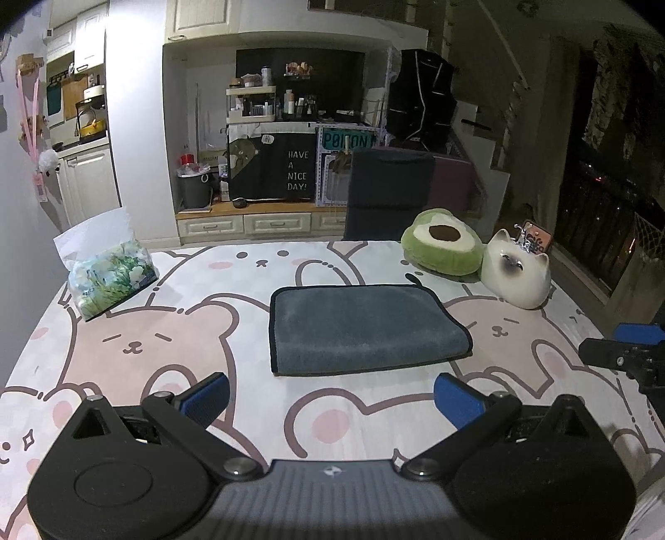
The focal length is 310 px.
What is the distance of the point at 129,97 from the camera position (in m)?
1.35

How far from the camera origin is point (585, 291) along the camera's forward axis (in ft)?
6.73

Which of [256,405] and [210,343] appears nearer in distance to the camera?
[256,405]

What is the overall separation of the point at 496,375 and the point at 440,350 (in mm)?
105

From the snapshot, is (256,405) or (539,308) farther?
(539,308)

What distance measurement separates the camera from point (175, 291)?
1.741 ft

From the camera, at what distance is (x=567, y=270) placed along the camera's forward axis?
7.582 ft

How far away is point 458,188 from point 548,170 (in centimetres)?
139.7

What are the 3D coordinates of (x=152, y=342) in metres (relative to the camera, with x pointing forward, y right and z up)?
(0.430, -0.282, -0.061)

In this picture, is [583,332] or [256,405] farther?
[583,332]

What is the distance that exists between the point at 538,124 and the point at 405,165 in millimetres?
2342

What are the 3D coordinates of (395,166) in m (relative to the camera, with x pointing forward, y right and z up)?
(1.192, 0.265, 0.574)

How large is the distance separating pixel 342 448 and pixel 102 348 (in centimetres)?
40.7

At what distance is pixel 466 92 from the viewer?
1702 mm

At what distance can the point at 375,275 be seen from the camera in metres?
0.61

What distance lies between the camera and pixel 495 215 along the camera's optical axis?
7.790 feet

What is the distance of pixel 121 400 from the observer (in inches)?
13.45

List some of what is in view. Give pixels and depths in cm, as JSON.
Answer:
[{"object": "bear-print cloth", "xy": [158, 345], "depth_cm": 42.8}, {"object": "grey towel", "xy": [366, 328], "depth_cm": 47.1}]
